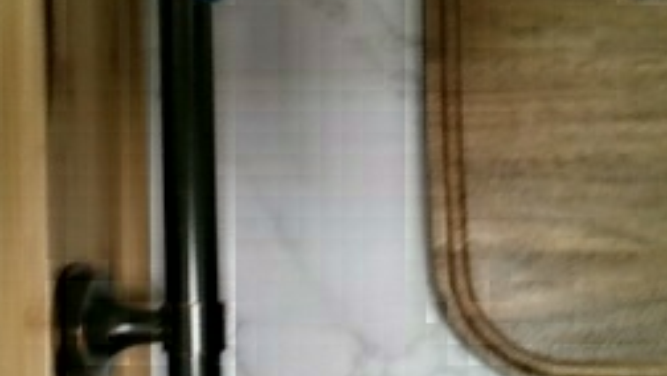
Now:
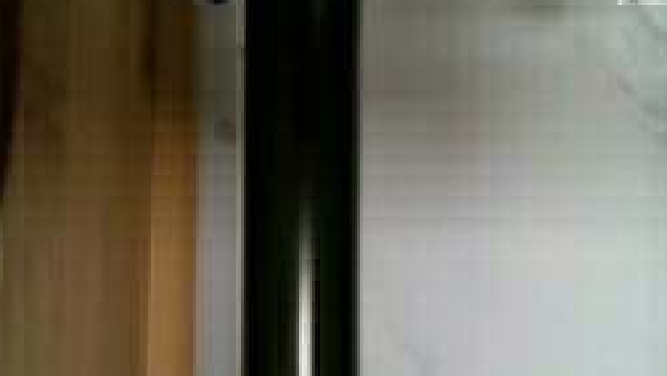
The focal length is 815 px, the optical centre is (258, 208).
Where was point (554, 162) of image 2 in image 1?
[342, 108]
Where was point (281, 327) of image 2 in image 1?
[177, 171]
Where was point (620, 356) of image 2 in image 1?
[377, 212]
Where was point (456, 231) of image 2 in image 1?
[290, 148]
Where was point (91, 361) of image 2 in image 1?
[89, 204]
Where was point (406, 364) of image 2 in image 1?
[263, 223]
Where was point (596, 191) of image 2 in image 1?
[364, 123]
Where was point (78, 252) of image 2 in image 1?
[81, 148]
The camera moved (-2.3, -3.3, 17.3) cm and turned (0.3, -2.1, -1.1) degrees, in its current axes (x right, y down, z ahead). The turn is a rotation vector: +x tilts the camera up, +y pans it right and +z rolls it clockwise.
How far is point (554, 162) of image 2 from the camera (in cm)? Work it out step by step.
Match in image 1: (342, 108)
Lens distortion: small
With the camera's turn undone = (342, 108) rotated by (-0.3, 2.1, 1.1) degrees = (374, 114)
Disparity in x = 374 - 554 = -180 px
Pixels from centre = 374 - 258 = 116 px
Depth = (focal length · move right - pixels from centre · move ahead) / disparity = (815 · (-2.3) - 116 · 17.3) / (-180) = (-1874.5 - 2006.8) / (-180) = -3881.3 / (-180) = 21.6 cm
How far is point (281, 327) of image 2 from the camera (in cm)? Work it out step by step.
Match in image 1: (177, 171)
Lens distortion: small
With the camera's turn undone = (177, 171) rotated by (-0.3, 2.1, 1.1) degrees = (208, 174)
Disparity in y = 174 - 327 = -153 px
Pixels from centre = 174 - 208 = -34 px
Depth = (focal length · move down - pixels from centre · move ahead) / disparity = (815 · (-3.3) - (-34) · 17.3) / (-153) = (-2689.5 - (-588.2)) / (-153) = -2101.3 / (-153) = 13.7 cm
